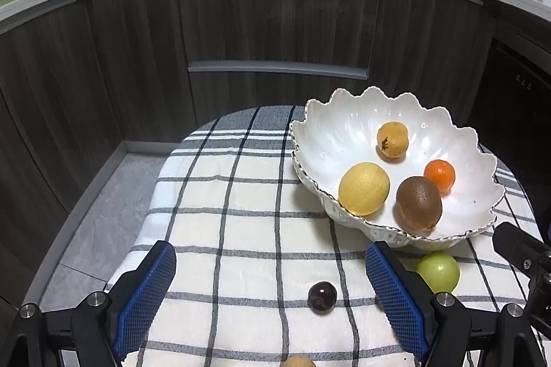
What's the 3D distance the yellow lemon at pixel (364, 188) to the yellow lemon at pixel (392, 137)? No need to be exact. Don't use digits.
thirteen centimetres
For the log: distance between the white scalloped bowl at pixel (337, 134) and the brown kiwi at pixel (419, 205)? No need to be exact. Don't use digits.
seventeen centimetres
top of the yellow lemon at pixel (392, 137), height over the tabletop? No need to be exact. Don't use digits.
five centimetres
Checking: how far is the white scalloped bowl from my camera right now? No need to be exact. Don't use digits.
thirty-nine centimetres
